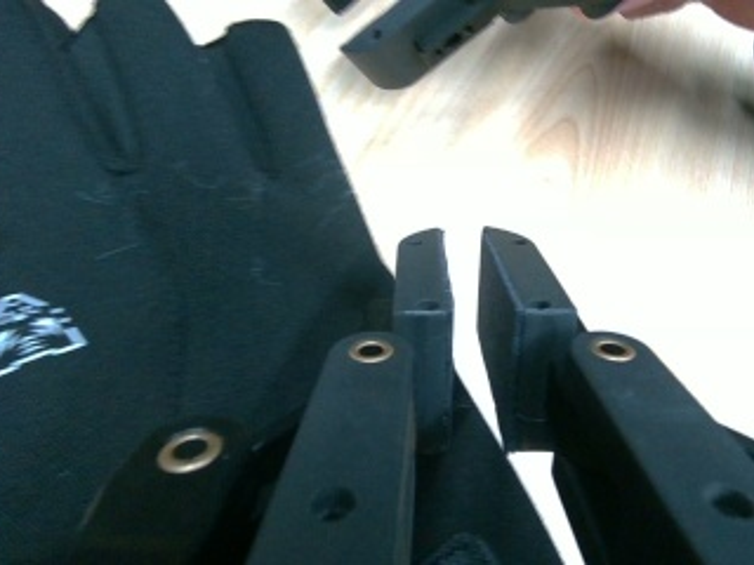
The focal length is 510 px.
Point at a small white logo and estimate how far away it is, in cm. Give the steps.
Location: (31, 333)
Opposite edges: (9, 295), (32, 359)
Apparent span = √((32 - 9)² + (359 - 295)²) = 68 px
Real span ≈ 1.5 cm
Depth = focal length × real span / apparent span = 510 × 1.5 / 68 = 11.2 cm
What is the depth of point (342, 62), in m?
0.181
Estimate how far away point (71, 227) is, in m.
0.124
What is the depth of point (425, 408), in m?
0.086
